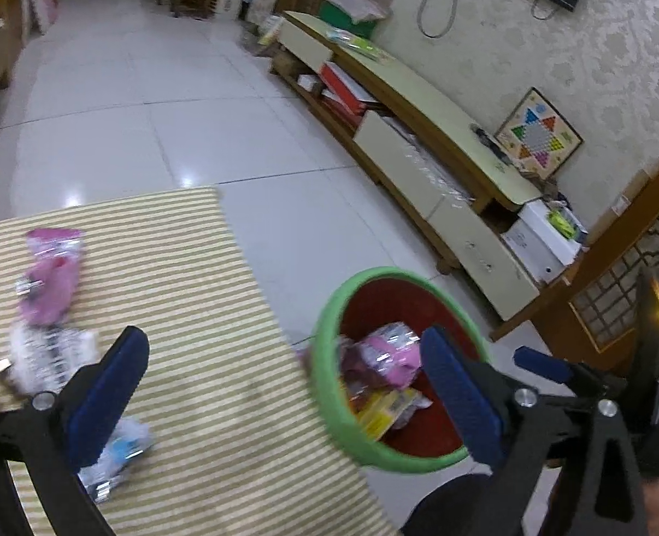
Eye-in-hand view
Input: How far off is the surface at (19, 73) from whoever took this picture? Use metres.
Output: 0.99 m
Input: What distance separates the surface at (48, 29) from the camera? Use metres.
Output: 1.34 m
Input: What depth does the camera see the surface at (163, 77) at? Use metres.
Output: 1.36 m
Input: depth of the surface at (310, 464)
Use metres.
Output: 0.27 m
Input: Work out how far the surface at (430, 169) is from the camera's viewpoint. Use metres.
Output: 1.14 m
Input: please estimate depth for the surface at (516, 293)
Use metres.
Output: 1.01 m
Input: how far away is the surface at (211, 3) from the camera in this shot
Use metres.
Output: 2.09 m
